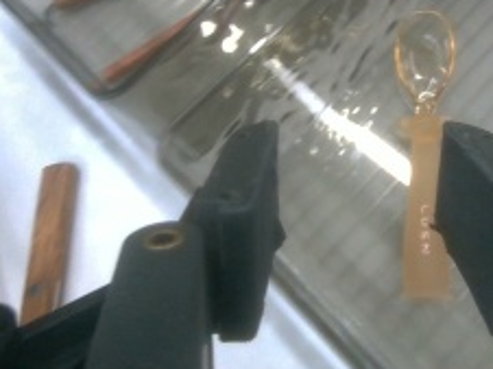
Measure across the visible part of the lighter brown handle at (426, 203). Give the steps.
Real size ≈ 7.9 cm
Endpoints: (426, 114), (426, 298)
Size in the image = 298 - 114 = 184 px
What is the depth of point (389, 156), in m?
0.218
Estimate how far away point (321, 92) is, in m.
0.227
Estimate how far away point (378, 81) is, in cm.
23.3
